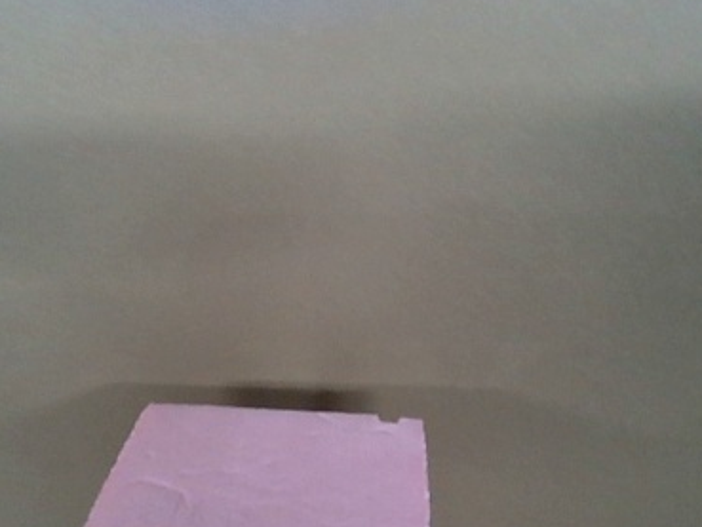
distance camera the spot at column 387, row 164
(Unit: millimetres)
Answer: about 169 millimetres
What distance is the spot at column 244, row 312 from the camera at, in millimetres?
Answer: about 180 millimetres
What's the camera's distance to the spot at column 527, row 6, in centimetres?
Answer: about 16.0 centimetres
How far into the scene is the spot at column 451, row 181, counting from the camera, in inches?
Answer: about 6.7 inches
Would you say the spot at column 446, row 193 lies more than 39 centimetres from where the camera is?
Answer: no
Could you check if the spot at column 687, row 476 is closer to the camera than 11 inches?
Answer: yes
